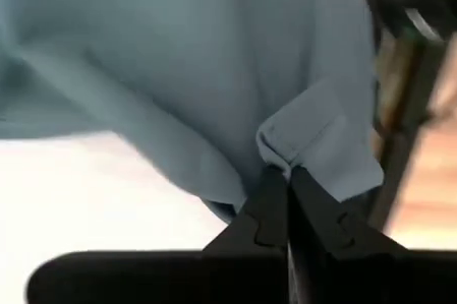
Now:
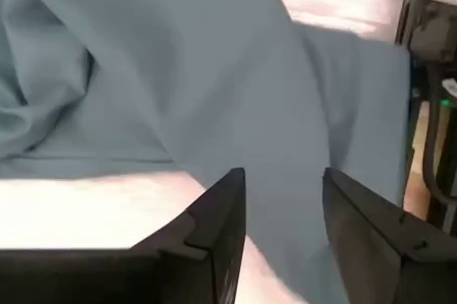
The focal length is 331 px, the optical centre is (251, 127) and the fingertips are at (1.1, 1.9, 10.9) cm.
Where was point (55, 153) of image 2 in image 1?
[16, 109]
